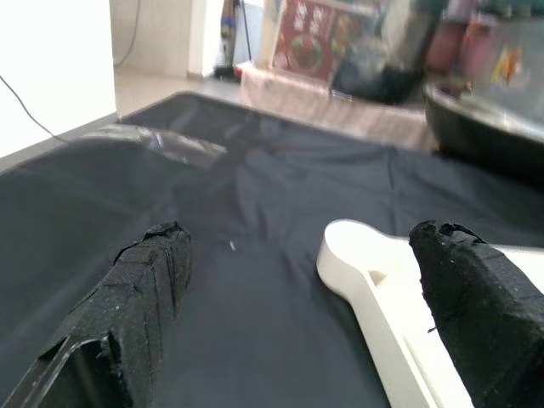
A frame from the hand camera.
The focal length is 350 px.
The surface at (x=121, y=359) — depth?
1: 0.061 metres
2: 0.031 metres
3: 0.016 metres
1: 0.061 metres
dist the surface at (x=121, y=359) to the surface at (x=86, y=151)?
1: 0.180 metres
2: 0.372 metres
2: 0.372 metres
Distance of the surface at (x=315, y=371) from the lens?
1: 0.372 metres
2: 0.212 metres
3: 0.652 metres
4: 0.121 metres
2: 0.212 metres
